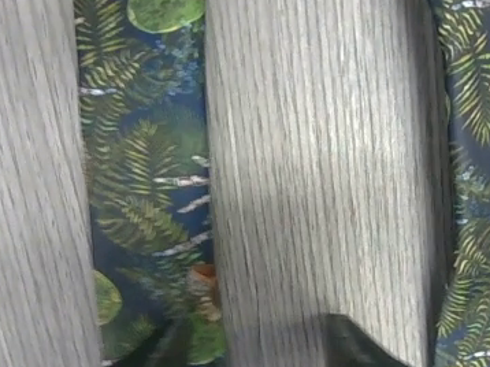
Forward gap along the gripper's axis between gripper tips and the narrow strip @ (148, 196)? around 2.1 centimetres
right of the claw: the narrow strip @ (148, 196)? (Y/N) N
